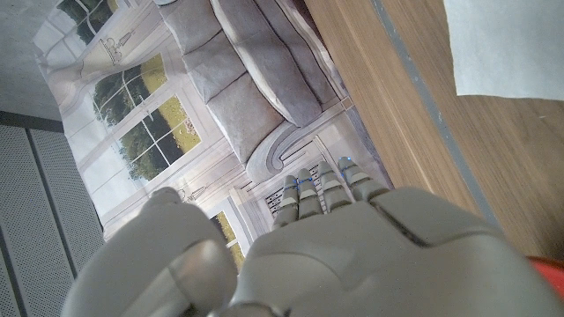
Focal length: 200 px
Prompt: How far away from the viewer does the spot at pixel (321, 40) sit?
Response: Estimated at 514 millimetres.

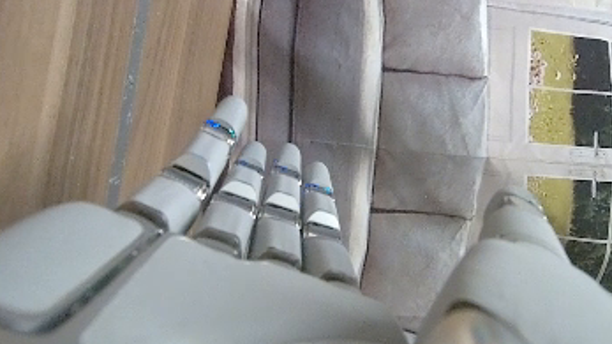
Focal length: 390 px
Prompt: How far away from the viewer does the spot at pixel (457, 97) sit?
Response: Estimated at 510 millimetres.

